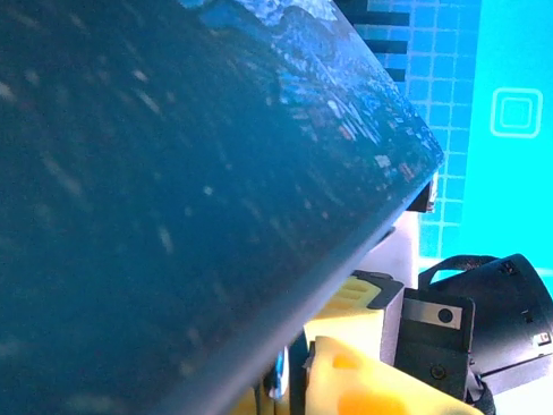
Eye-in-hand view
From the camera's point of view, is the padlock at pixel (x=278, y=375) or point (x=406, y=272) farther away? Reply in plain English. Answer: Point (x=406, y=272) sits farther back.
From the camera's point of view, is point (x=462, y=412) or point (x=451, y=52) farther away? Reply in plain English. Answer: Point (x=451, y=52) sits farther back.
From the camera's point of view, is point (x=436, y=384) or point (x=442, y=209) farther away? Reply in plain English. Answer: Point (x=442, y=209) sits farther back.
From the camera's point of view, is point (x=402, y=54) or point (x=380, y=330) farther away? Reply in plain English. Answer: Point (x=402, y=54) sits farther back.
Kindly provide the distance between point (x=406, y=272) and the padlock at pixel (x=278, y=375). (Unit: centimetres) Reply in plain English. Answer: Somewhere around 13.8 centimeters.
